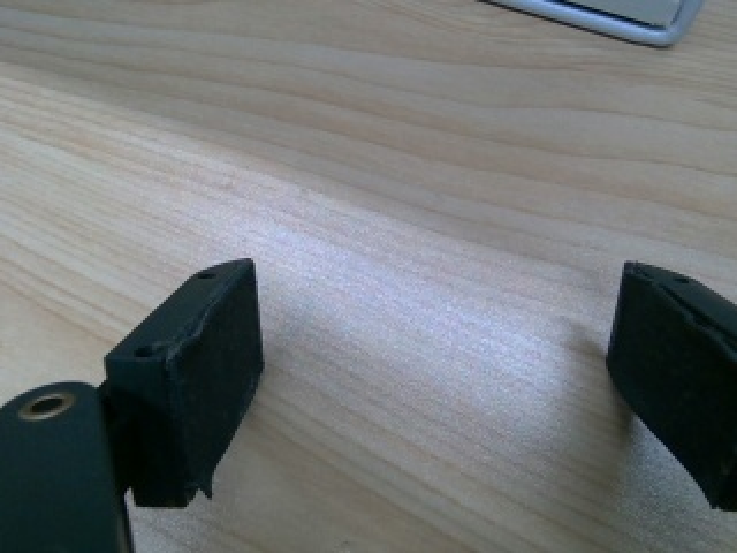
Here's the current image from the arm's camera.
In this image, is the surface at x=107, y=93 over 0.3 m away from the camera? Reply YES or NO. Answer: NO
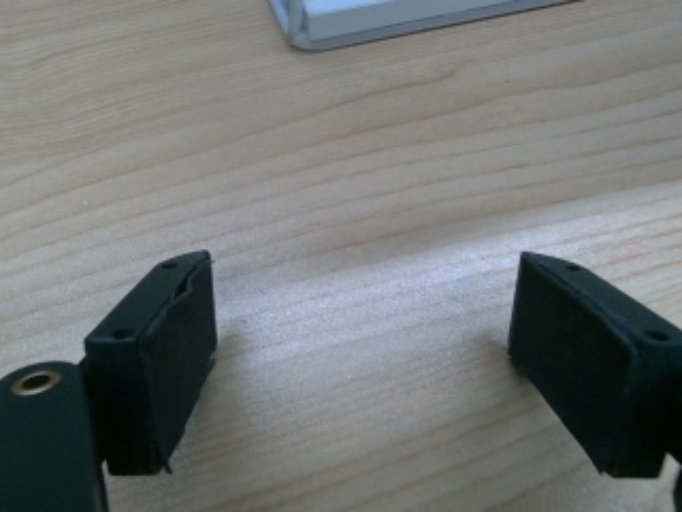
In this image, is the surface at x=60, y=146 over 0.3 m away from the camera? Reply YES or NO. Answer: NO
